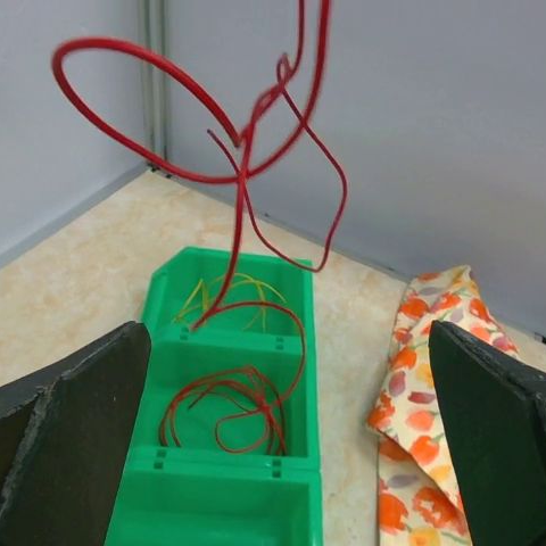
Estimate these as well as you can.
The distance between the lens and the floral cloth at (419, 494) is 448 millimeters.
In this image, the floral cloth sits on the gripper's right.
